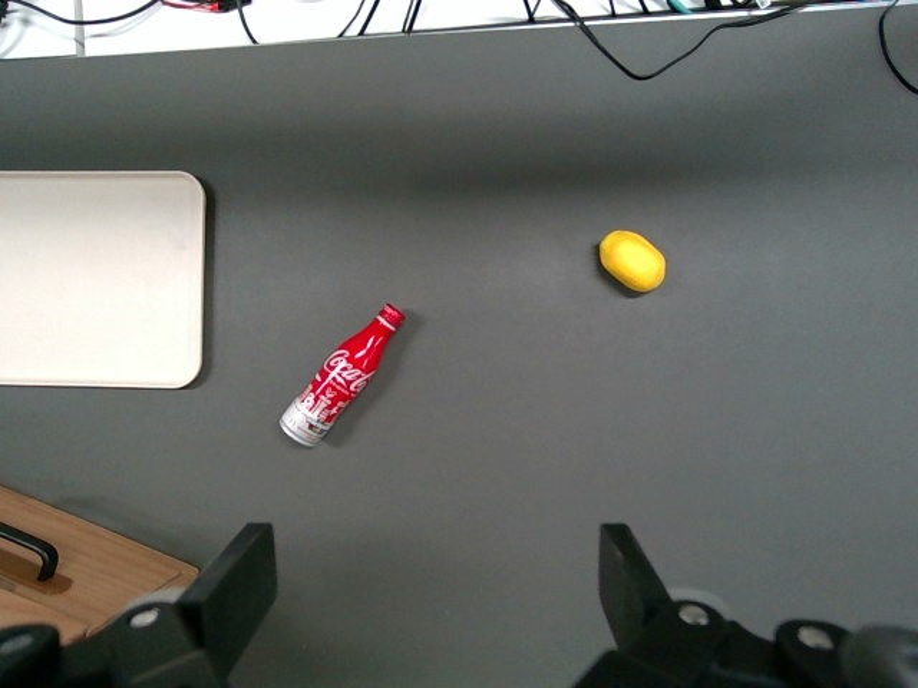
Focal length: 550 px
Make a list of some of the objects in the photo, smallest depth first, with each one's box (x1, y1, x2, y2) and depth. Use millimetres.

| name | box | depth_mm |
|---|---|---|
| wooden box | [0, 487, 198, 644] | 596 |
| yellow lemon | [600, 229, 666, 292] | 636 |
| red coca-cola bottle | [280, 304, 404, 447] | 645 |
| white tray | [0, 172, 205, 388] | 693 |

